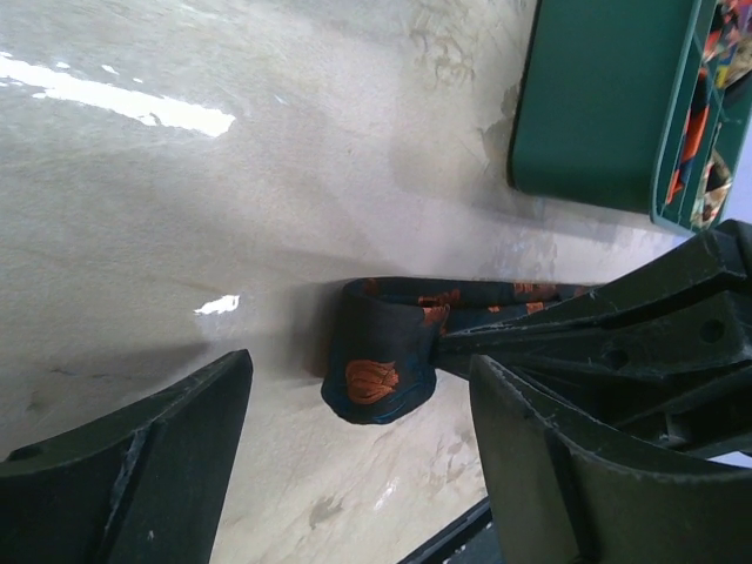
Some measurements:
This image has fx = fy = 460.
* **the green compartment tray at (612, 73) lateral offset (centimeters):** right: 12
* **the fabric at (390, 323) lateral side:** right
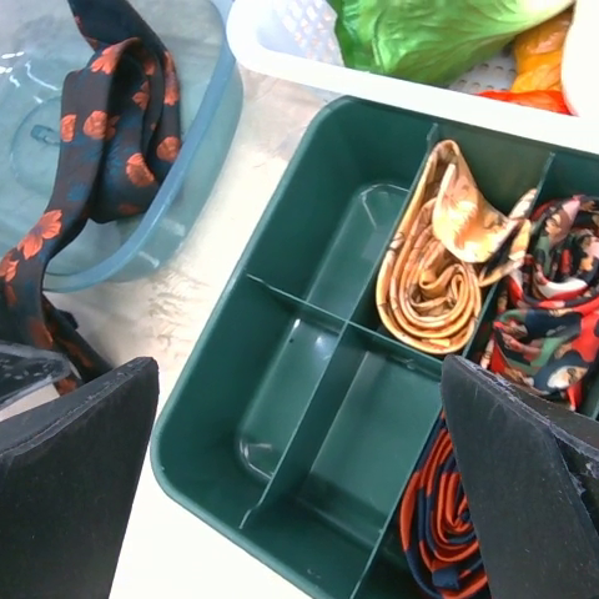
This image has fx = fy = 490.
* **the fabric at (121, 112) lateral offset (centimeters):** left: 14
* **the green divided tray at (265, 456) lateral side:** left
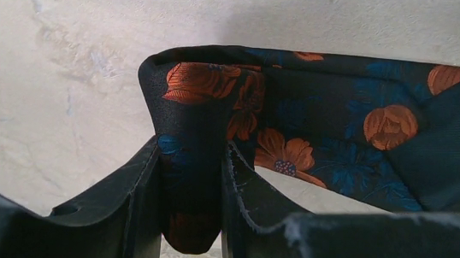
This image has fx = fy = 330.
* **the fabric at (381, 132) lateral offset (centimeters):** right: 9
